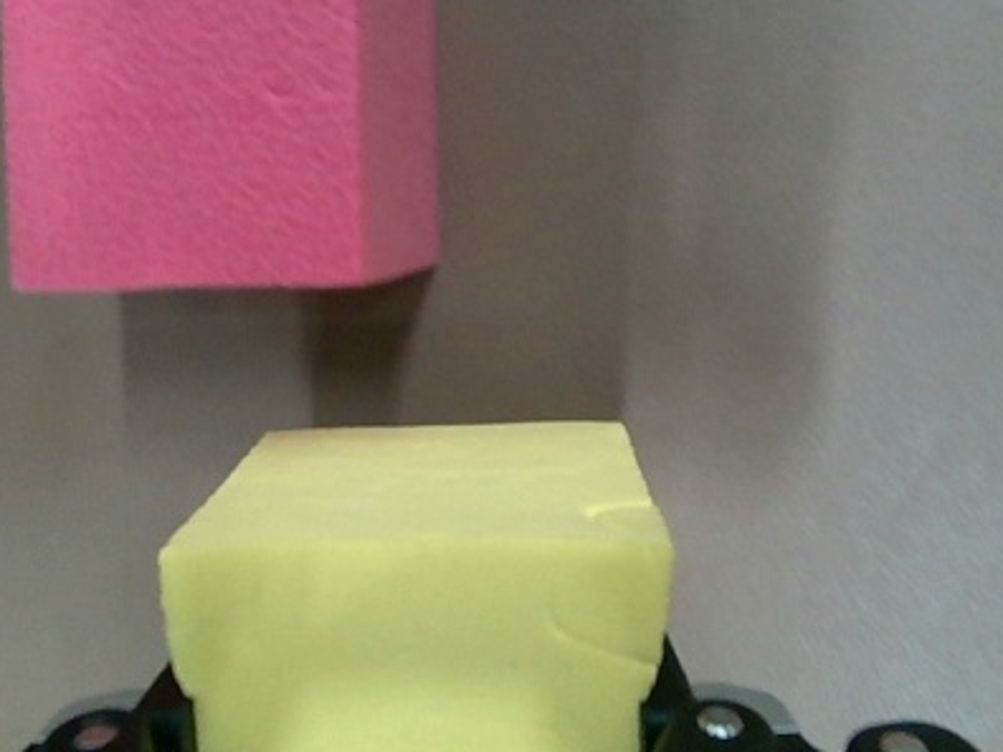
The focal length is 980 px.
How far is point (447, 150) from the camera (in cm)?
20.5
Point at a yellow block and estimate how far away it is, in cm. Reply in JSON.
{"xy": [421, 646], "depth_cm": 11.7}
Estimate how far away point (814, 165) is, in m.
0.187
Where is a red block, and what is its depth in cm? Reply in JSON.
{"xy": [219, 100], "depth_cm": 15.1}
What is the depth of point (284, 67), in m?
0.149
